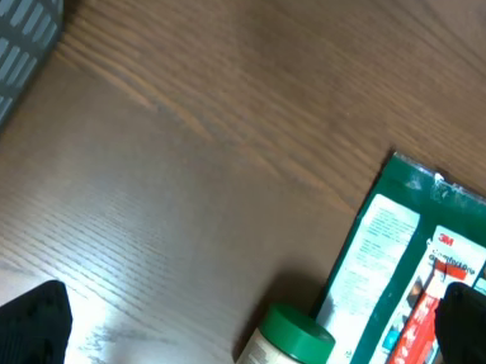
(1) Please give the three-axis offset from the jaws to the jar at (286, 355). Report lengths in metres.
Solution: right 0.030 m, down 0.222 m and forward 0.162 m
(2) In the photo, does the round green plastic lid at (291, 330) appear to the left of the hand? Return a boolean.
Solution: false
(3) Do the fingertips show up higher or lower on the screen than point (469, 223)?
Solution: lower
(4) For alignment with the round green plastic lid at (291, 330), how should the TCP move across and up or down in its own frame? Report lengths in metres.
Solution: right 0.035 m and down 0.206 m
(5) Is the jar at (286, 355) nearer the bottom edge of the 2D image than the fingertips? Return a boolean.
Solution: true
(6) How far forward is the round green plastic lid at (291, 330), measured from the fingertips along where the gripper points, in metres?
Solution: 0.173 m
